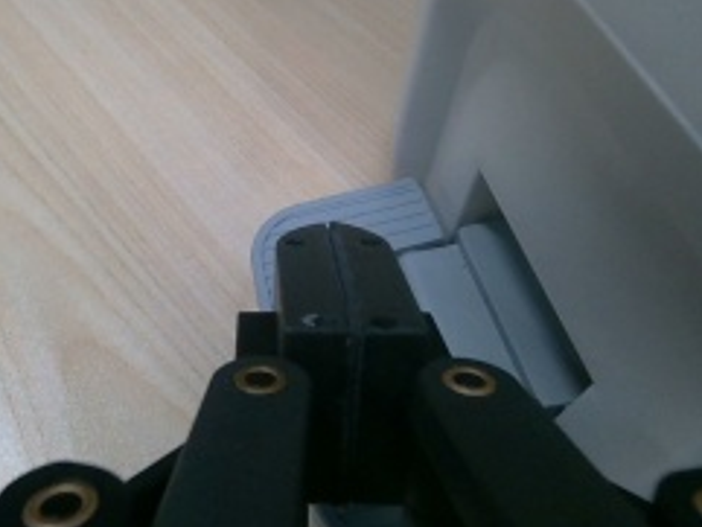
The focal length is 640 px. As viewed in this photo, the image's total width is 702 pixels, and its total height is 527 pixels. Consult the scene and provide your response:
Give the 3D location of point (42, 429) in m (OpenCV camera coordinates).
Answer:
(-0.054, 0.029, 0.106)

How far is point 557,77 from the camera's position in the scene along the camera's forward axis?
3.18 inches

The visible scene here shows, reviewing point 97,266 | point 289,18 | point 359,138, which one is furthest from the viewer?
point 289,18

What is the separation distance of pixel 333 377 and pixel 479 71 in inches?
2.28

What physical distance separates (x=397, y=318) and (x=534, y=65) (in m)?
0.039

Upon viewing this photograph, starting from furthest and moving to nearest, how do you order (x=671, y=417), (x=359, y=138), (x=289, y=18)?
(x=289, y=18) → (x=359, y=138) → (x=671, y=417)

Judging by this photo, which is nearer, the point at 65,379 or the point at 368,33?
the point at 65,379

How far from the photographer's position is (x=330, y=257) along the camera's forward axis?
0.088 metres

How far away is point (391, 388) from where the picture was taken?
0.075 m

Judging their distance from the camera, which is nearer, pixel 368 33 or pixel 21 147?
pixel 21 147

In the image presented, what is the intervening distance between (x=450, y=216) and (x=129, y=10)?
0.122m

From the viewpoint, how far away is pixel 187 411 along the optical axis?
4.43 inches

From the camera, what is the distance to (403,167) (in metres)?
0.133

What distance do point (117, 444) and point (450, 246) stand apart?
66 millimetres

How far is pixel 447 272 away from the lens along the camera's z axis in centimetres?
10.8

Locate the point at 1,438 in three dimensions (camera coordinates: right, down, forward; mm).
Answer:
(-61, 31, 104)

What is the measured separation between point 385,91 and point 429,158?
2.02 inches

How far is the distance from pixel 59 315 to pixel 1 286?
0.015 m

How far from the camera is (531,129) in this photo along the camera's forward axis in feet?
0.308

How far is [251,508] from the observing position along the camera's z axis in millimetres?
50

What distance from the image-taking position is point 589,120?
78 millimetres

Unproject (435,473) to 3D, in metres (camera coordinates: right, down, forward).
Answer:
(0.008, 0.020, 0.064)

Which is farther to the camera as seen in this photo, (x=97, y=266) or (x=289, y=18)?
(x=289, y=18)
